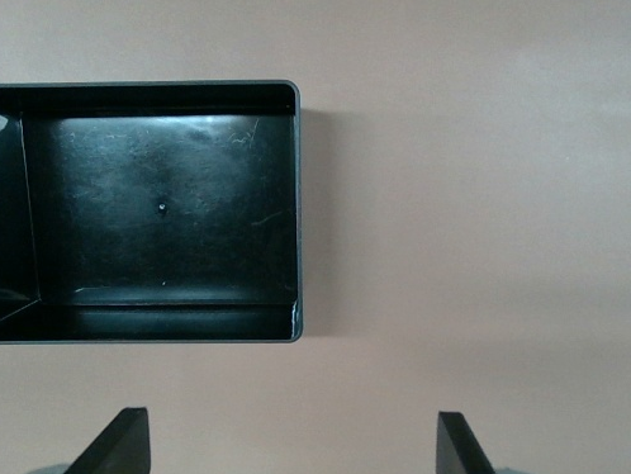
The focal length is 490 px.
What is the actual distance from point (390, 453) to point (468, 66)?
0.45 meters

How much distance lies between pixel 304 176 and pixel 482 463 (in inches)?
17.63

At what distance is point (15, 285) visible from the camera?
0.54 m

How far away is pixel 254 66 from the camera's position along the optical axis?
53.1 centimetres

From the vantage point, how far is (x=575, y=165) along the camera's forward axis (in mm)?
531

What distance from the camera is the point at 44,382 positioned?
58.3 cm

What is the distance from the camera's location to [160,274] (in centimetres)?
56.3

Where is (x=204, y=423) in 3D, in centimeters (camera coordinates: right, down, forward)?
(-13.2, 22.3, 58.3)

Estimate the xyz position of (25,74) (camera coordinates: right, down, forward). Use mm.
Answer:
(-314, -177, 541)

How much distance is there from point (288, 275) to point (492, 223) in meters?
0.24

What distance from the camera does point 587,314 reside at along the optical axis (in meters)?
0.55

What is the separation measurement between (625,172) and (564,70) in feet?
0.43

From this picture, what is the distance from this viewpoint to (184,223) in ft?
1.82

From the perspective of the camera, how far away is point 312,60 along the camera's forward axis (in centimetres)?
52.8

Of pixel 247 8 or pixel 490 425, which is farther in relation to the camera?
pixel 490 425

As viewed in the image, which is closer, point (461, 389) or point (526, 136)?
point (526, 136)

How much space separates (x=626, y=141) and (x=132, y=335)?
22.03 inches

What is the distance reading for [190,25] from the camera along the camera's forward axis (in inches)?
20.78

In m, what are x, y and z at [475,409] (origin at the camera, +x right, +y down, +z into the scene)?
(0.190, 0.205, 0.570)

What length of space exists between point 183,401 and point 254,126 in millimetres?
330
